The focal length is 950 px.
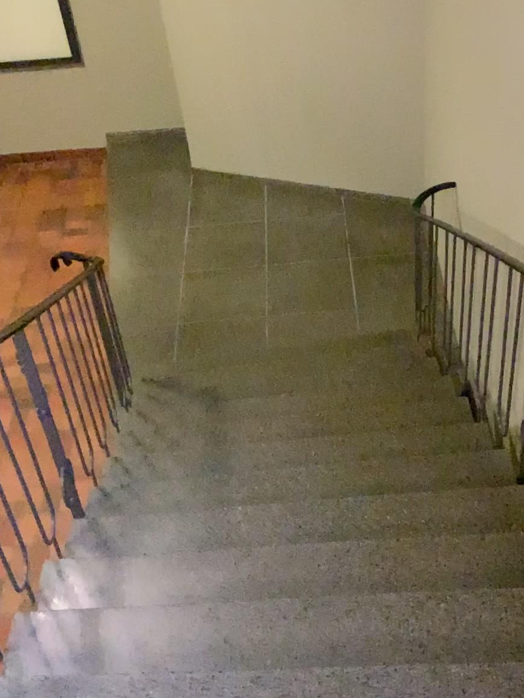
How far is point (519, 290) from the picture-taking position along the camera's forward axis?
3.49 metres

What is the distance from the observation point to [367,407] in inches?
172

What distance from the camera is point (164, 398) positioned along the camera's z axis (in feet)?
15.8

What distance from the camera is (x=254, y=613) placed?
2677 mm

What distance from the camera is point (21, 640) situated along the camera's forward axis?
104 inches

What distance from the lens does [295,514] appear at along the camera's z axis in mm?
3318

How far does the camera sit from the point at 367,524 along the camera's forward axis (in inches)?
125

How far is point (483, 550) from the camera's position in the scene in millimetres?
2909

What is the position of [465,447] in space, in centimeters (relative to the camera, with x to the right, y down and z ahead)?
(81, 39, 377)

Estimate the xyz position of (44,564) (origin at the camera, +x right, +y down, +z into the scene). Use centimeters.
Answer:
(-67, 67, 302)

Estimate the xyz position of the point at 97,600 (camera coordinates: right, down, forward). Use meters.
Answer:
(-0.48, 0.73, 2.83)

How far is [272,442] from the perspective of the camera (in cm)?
406
